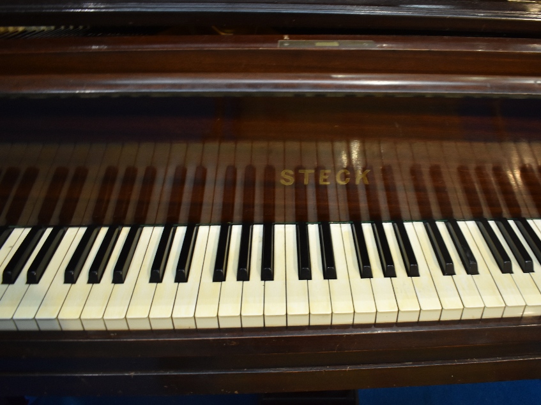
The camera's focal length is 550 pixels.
From the look of it, the white piano key near (128, 285) is 25.7 inches from the camera.
From the lens, the steck logo is about 26.0 inches away.
From the lens, the surface at (144, 309) is about 24.7 inches away.
The scene depth at the black piano key near (126, 254) is 26.4 inches.
